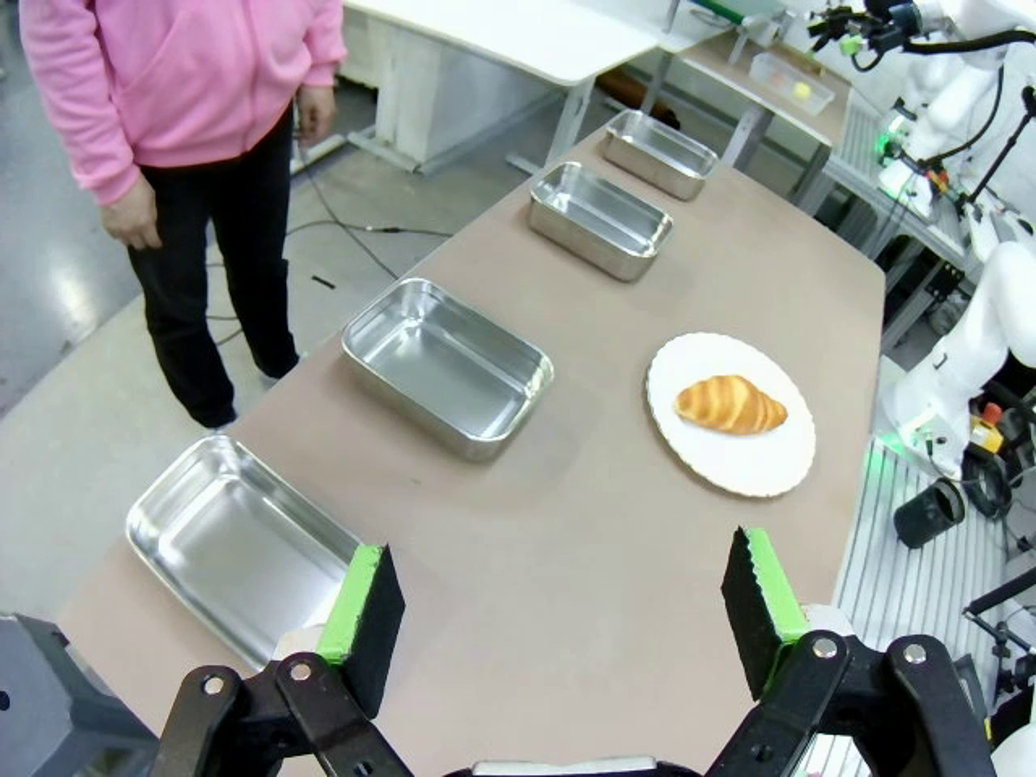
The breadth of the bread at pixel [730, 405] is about 0.066 metres.
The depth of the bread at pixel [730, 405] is 0.611 metres.
